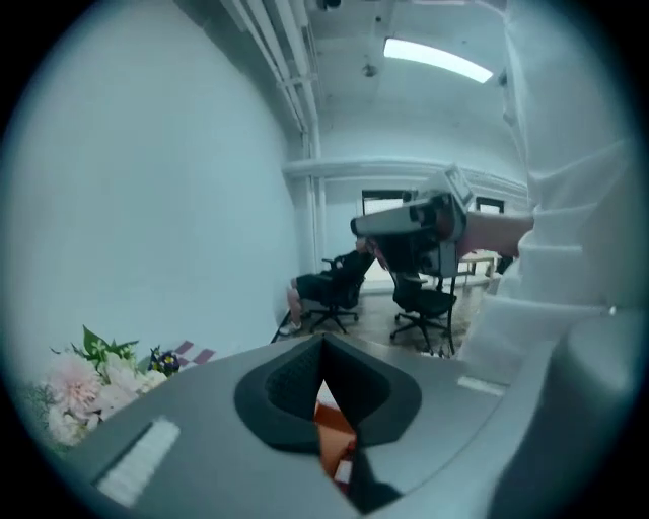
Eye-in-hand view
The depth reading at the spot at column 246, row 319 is 107 centimeters.
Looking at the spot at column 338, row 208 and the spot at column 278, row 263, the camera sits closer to the spot at column 278, row 263.
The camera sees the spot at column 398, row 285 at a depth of 154 centimeters.
